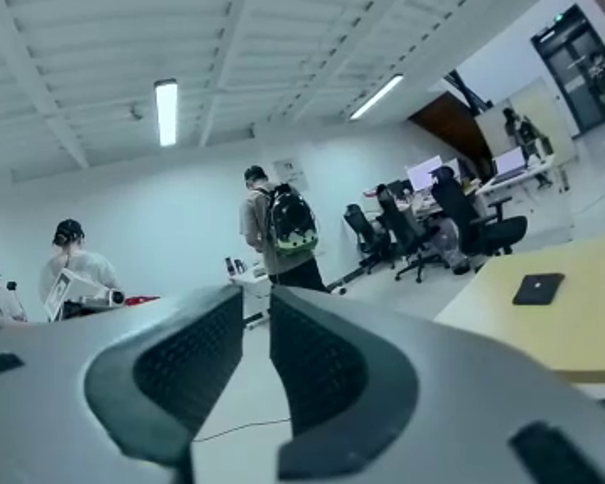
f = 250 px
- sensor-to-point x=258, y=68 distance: 237 centimetres
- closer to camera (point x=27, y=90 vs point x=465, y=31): Point x=27, y=90
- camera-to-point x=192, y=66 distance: 191 centimetres
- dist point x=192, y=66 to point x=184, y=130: 131 centimetres
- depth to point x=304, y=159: 409 centimetres
